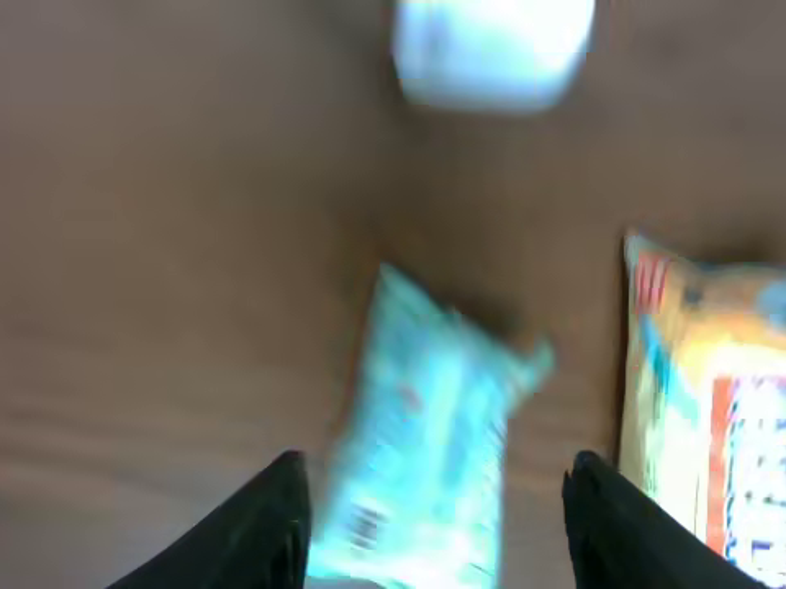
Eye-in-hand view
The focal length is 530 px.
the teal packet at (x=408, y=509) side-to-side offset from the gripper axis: Left 8 millimeters.
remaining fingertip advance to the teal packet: 63 millimeters.
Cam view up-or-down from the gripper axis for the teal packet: Down.
